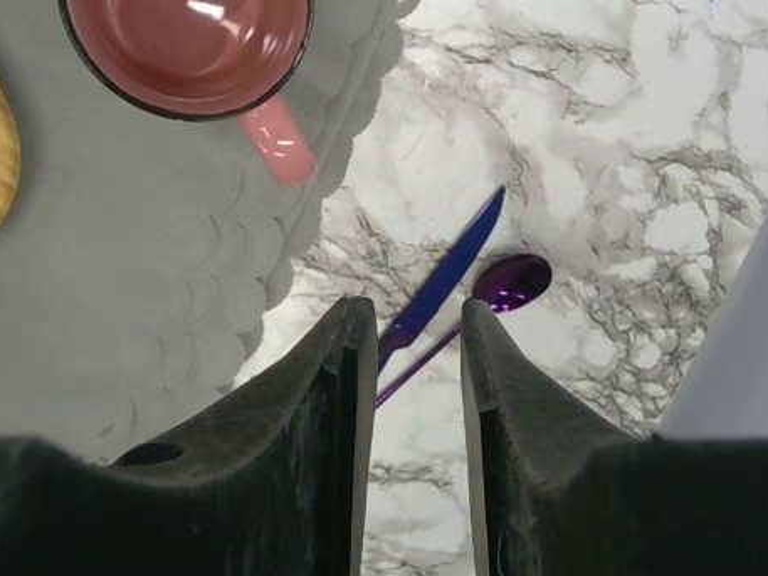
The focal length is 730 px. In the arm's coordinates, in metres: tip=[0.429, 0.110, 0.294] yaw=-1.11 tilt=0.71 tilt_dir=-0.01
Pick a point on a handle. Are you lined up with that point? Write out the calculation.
Handle: at (268, 123)
Spot straight below the gripper: (284, 173)
Error right in the image ≈ -0.006 m
Error up in the image ≈ 0.022 m
Image right, in the arm's axes = (cos(yaw), sin(yaw)) = (cos(-1.11), sin(-1.11)) = (0.445, -0.896)
Image up, in the arm's axes = (-sin(yaw), cos(yaw)) = (0.896, 0.445)
Move = error right * image right + error up * image up = -0.006 * (0.445, -0.896) + 0.022 * (0.896, 0.445) = (0.017, 0.015) m
Goal = tip + move = (0.429, 0.110) + (0.017, 0.015) = (0.446, 0.125) m
Distance to move = sqrt(0.017^2 + 0.015^2) = 0.023 m
Lined up (within 0.02 m)? 0.023 >= 0.02, so no
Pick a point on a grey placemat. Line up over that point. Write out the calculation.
Grey placemat: at (69, 340)
Spot straight below the gripper: (284, 173)
Error right in the image ≈ -0.103 m
Error up in the image ≈ -0.097 m
Image right, in the arm's axes = (cos(yaw), sin(yaw)) = (cos(-1.11), sin(-1.11)) = (0.445, -0.896)
Image up, in the arm's axes = (-sin(yaw), cos(yaw)) = (0.896, 0.445)
Move = error right * image right + error up * image up = -0.103 * (0.445, -0.896) + (-0.097) * (0.896, 0.445) = (-0.133, 0.049) m
Goal = tip + move = (0.429, 0.110) + (-0.133, 0.049) = (0.296, 0.159) m
Distance to move = sqrt((-0.133)^2 + 0.049^2) = 0.142 m
Lined up before moving (within 0.02 m)? 0.142 >= 0.02, so no
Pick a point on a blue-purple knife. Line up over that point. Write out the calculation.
Blue-purple knife: at (410, 319)
Spot straight below the gripper: (284, 173)
Error right in the image ≈ 0.089 m
Error up in the image ≈ -0.119 m
Image right, in the arm's axes = (cos(yaw), sin(yaw)) = (cos(-1.11), sin(-1.11)) = (0.445, -0.896)
Image up, in the arm's axes = (-sin(yaw), cos(yaw)) = (0.896, 0.445)
Move = error right * image right + error up * image up = 0.089 * (0.445, -0.896) + (-0.119) * (0.896, 0.445) = (-0.067, -0.133) m
Goal = tip + move = (0.429, 0.110) + (-0.067, -0.133) = (0.362, -0.023) m
Distance to move = sqrt((-0.067)^2 + (-0.133)^2) = 0.149 m
Lined up before moving (within 0.02 m)? 0.149 >= 0.02, so no
